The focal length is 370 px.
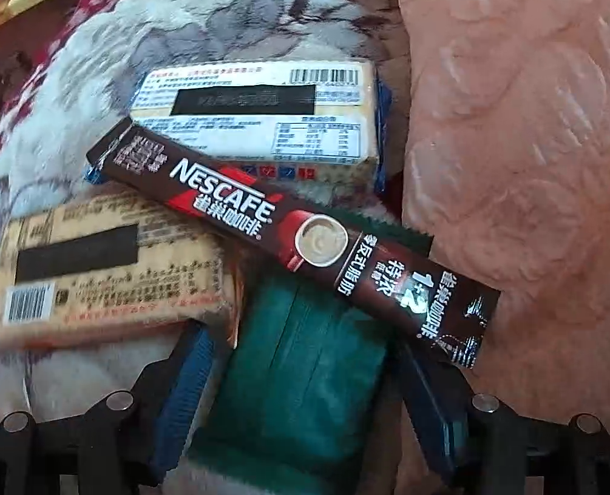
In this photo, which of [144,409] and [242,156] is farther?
[242,156]

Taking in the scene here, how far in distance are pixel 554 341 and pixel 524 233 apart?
3.3cm

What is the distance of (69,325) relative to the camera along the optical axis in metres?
0.11

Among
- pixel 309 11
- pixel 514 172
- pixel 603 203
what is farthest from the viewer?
pixel 309 11

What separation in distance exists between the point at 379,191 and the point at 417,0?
9.6 centimetres

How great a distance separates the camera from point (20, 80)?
23.9 cm

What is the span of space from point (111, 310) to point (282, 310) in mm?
56

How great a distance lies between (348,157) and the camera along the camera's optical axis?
0.12 meters

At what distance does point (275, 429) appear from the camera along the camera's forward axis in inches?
3.89

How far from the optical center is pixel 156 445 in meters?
0.07

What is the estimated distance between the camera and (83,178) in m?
0.16

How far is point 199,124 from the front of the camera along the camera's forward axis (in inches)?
5.28

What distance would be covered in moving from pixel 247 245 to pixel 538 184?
0.08 meters

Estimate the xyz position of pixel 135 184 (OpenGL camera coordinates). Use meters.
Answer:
(-0.059, 0.022, -0.119)

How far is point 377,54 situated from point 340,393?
16.0cm

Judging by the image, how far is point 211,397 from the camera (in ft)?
0.37

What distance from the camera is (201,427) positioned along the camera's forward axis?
0.341 feet

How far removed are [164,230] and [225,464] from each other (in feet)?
0.26

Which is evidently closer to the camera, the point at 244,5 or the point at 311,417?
the point at 311,417

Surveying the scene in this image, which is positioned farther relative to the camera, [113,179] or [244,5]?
[244,5]

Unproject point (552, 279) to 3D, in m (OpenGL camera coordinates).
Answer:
(0.069, -0.009, -0.088)

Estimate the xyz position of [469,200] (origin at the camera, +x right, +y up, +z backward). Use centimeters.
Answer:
(5.0, 1.4, -10.6)

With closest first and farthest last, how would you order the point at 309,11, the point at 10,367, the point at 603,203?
the point at 603,203
the point at 10,367
the point at 309,11
